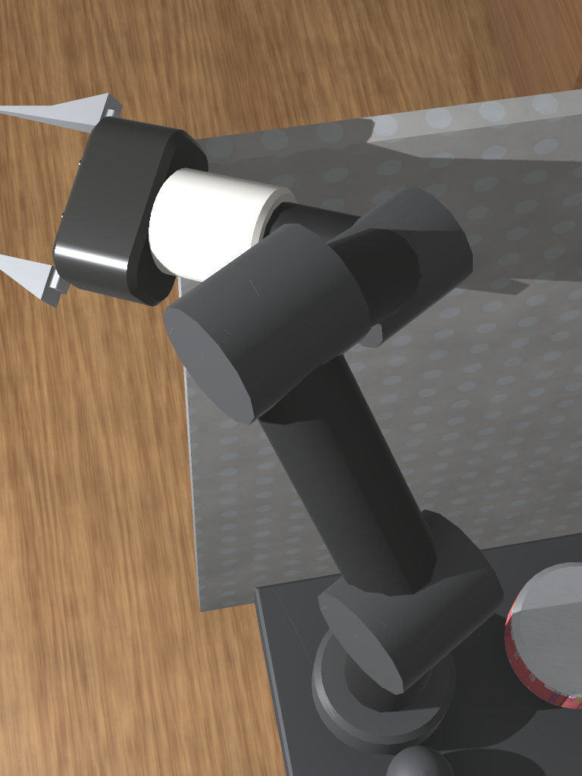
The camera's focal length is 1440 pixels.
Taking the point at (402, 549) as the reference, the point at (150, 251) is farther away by 0.159 m.
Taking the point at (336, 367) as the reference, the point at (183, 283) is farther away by 0.390 m.
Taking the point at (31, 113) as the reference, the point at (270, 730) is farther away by 0.765 m.
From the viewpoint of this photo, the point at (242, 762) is 1.660 m away.
